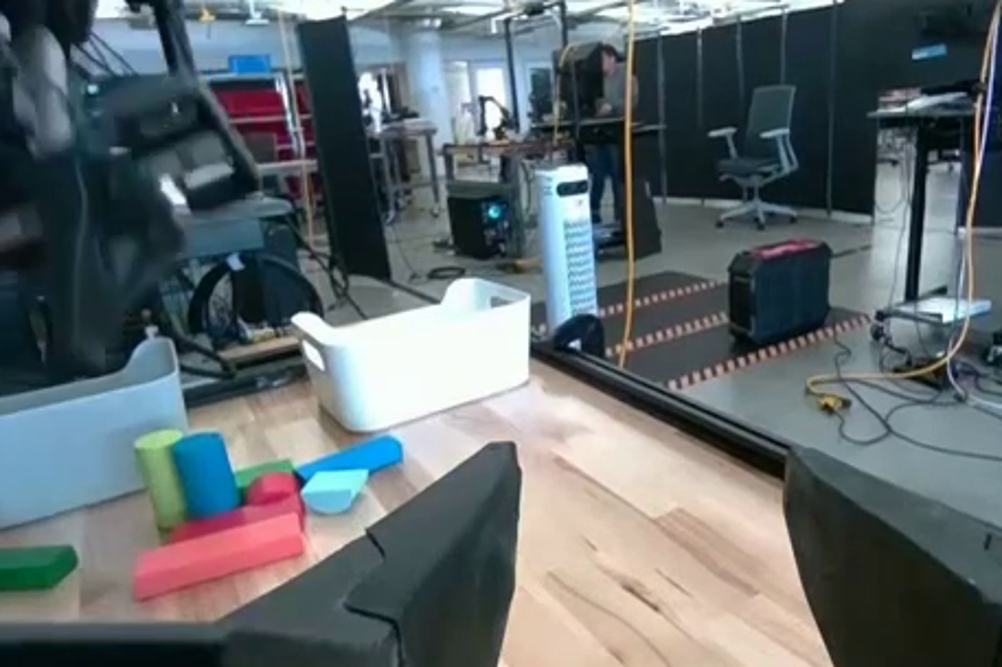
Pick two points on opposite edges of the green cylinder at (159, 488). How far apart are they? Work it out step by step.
Physical size: about 6.7 cm
Edges: (158, 431), (161, 529)
Size in the image = sqrt((161 - 158)^2 + (529 - 431)^2) = 98 px
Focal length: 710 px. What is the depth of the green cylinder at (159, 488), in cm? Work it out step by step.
Depth = focal length * physical size / size in the image = 710 * 6.7 / 98 = 48.5 cm
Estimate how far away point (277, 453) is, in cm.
57.8
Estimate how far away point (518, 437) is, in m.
0.577
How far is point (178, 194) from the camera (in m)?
0.285
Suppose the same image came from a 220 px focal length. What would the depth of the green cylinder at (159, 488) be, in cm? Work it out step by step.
Depth = focal length * physical size / size in the image = 220 * 6.7 / 98 = 15.0 cm
